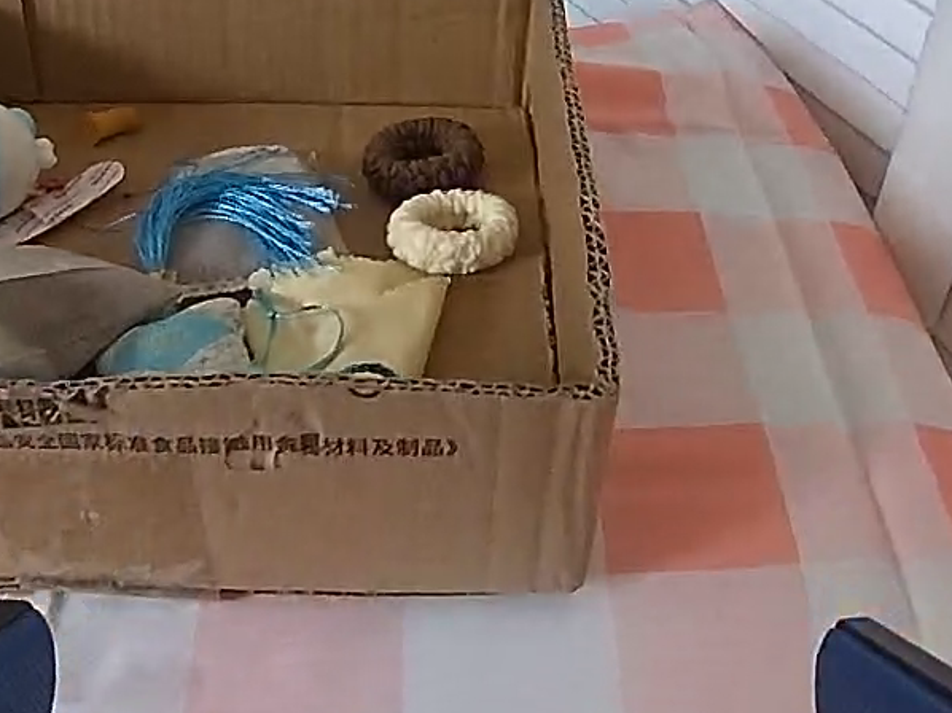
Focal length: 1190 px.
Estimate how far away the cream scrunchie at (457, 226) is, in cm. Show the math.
Actual size ≈ 4.2 cm
Edges: (387, 232), (518, 232)
Size in the image = 518 − 387 = 131 px
Depth = focal length × actual size ÷ size in the image = 1190 × 4.2 ÷ 131 = 38.2 cm
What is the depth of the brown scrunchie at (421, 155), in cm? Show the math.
Actual size ≈ 4.4 cm
Edges: (364, 170), (480, 145)
Size in the image = √((480 − 364)² + (170 − 145)²) = 119 px
Depth = focal length × actual size ÷ size in the image = 1190 × 4.4 ÷ 119 = 44.0 cm
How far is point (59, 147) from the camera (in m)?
0.46
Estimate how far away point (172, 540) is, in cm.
29.4
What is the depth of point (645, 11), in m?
0.67
